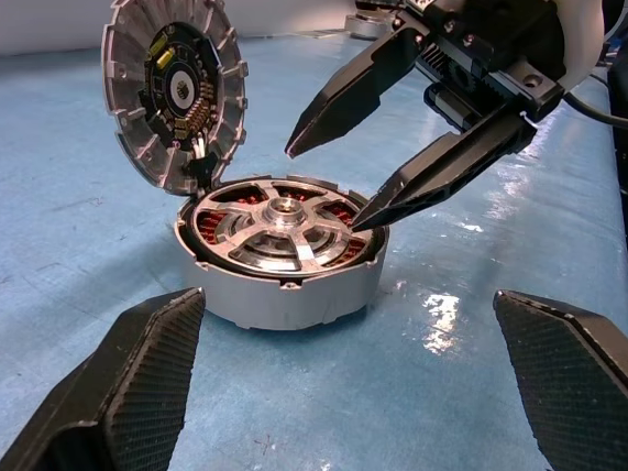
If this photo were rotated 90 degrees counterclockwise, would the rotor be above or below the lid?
above

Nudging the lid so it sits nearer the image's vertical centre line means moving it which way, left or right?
right

